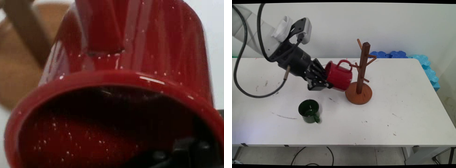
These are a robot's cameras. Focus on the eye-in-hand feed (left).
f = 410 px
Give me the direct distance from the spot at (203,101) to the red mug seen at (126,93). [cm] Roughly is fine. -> Looks like 9 centimeters.
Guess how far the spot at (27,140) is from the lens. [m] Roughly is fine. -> Looks like 0.18 meters.
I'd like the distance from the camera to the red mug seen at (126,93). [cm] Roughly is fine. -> Its depth is about 24 centimeters.
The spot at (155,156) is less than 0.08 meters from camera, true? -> Nope.
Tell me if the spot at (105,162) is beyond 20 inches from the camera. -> Nope.
